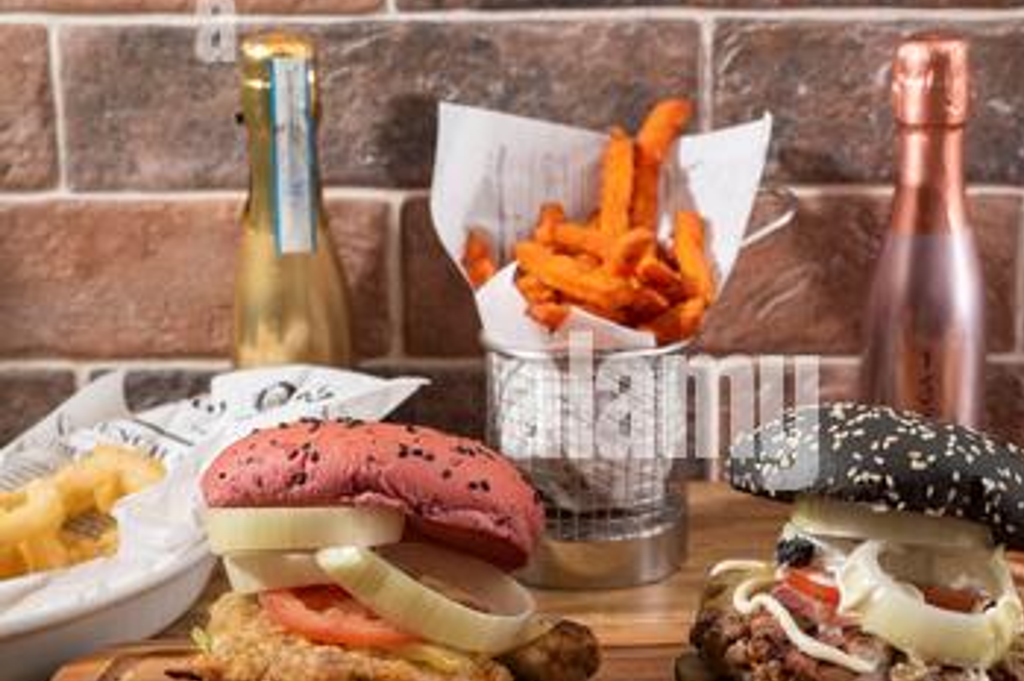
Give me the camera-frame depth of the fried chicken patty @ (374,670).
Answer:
The depth is 34.3 in.
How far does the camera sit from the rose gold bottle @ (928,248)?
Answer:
About 43.8 in.
